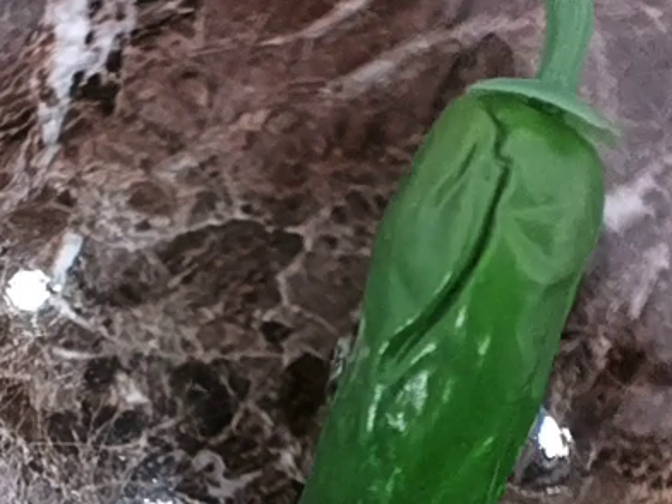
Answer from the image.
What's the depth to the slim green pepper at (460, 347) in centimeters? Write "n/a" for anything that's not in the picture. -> About 6.6 cm
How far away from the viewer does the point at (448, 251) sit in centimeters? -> About 6.5 cm
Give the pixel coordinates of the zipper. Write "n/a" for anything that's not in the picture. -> n/a
